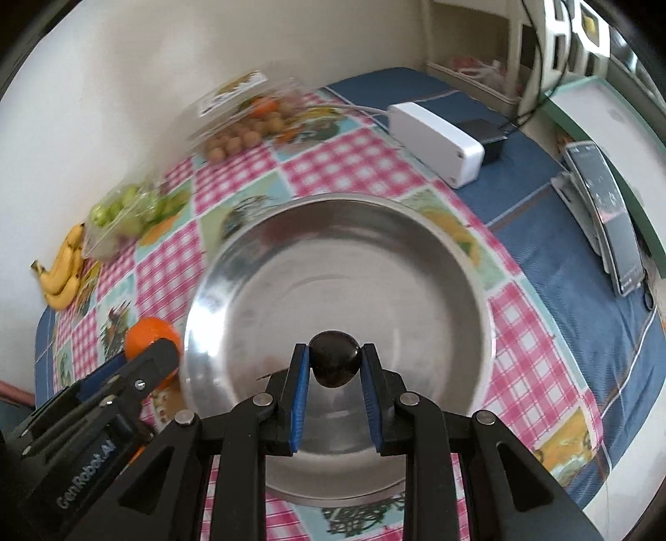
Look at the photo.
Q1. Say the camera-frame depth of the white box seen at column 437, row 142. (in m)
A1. 0.197 m

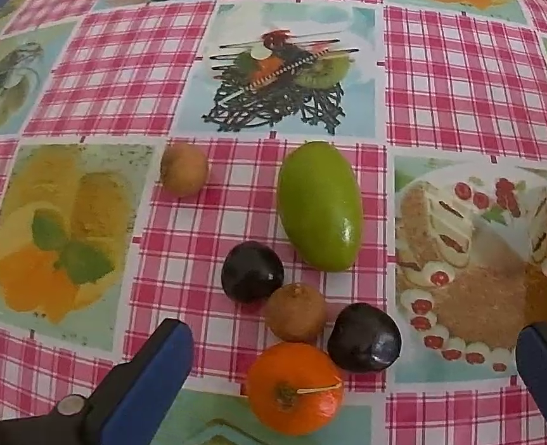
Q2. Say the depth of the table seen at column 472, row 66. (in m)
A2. 0.210 m

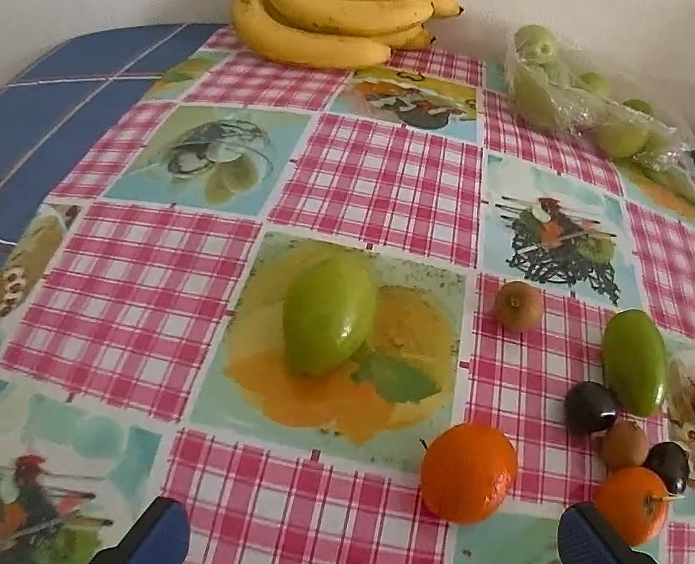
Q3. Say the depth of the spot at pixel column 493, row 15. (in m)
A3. 0.394 m

